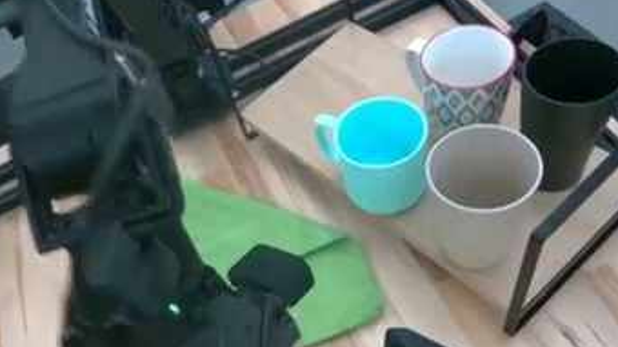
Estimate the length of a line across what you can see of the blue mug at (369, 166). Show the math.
Real size: about 11.3 cm
Edge pixels: (369, 99), (369, 213)
Size in pixels = 213 - 99 = 114 px
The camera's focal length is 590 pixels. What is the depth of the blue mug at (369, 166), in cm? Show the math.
Distance = focal length * real size / size in pixels = 590 * 11.3 / 114 = 58.5 cm
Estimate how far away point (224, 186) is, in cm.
74.7
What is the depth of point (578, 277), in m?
0.568
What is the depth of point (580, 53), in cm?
49.6
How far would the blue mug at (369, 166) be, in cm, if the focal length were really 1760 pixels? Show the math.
Distance = focal length * real size / size in pixels = 1760 * 11.3 / 114 = 174.5 cm
